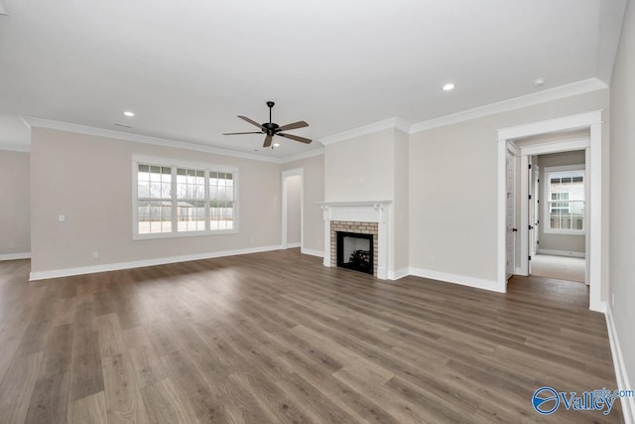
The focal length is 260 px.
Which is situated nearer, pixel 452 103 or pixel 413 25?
pixel 413 25

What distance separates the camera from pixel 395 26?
2.32 metres

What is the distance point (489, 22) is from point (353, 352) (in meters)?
3.11

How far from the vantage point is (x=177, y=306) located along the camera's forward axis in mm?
3443

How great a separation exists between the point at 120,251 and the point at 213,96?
4115mm

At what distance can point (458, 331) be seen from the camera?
2732mm

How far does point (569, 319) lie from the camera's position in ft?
9.84

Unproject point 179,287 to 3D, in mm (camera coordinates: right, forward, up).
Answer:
(-2261, 4277, -1232)

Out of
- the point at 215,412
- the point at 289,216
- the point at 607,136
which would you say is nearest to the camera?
the point at 215,412

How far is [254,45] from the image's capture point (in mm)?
2574

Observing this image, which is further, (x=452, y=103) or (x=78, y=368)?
(x=452, y=103)

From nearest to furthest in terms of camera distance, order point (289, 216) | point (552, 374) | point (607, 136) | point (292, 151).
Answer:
point (552, 374) < point (607, 136) < point (292, 151) < point (289, 216)

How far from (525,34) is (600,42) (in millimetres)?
748

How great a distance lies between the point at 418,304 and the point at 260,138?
4597 mm

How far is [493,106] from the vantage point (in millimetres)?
4004

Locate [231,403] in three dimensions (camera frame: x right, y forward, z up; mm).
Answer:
(-569, 1737, -1271)

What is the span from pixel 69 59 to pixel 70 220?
11.8 feet

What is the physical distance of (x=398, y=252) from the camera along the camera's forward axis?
4840mm

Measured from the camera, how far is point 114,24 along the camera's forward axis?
90.2 inches

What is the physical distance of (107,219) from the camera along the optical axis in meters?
5.43

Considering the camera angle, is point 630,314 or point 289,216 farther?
point 289,216

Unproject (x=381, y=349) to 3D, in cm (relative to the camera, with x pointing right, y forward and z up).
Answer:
(58, 239, -125)

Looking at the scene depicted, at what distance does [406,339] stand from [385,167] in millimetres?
3093
